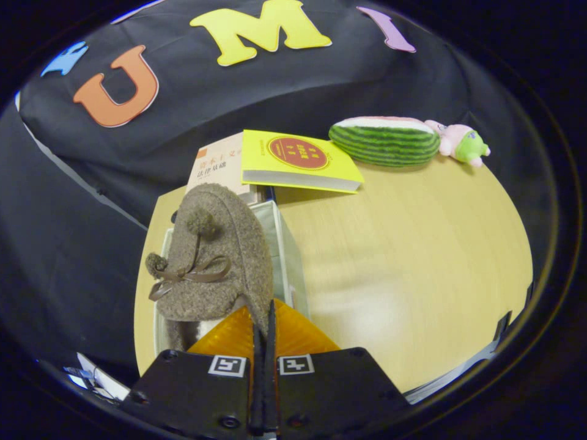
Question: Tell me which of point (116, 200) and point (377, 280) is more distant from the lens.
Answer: Point (116, 200)

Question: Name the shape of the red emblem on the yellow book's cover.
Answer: oval

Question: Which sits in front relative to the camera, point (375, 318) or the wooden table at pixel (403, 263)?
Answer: Point (375, 318)

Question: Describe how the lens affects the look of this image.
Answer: wide fisheye distortion with dark corners

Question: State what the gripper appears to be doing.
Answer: gripping or handling a fuzzy slipper

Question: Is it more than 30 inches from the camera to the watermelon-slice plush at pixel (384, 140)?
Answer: No

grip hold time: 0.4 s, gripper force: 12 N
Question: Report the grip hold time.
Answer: 0.4 s

